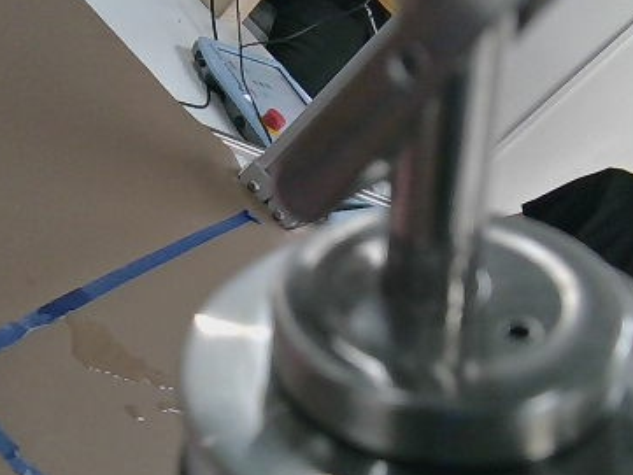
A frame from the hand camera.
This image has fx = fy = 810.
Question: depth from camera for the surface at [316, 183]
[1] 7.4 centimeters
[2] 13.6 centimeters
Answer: 2

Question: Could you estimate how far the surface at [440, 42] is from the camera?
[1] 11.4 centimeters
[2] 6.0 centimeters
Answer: 1

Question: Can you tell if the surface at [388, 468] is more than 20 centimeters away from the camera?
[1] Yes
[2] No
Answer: 2

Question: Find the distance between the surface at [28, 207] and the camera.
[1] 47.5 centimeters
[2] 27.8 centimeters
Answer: 1

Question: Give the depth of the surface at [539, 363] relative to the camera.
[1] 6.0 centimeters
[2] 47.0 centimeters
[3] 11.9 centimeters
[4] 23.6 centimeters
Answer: 3

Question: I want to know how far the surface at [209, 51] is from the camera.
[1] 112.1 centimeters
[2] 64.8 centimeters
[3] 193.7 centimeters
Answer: 1

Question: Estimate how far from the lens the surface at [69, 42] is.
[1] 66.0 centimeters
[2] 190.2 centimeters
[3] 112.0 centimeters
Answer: 1

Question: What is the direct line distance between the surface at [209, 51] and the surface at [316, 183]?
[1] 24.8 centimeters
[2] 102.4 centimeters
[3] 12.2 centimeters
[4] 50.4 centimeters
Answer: 2

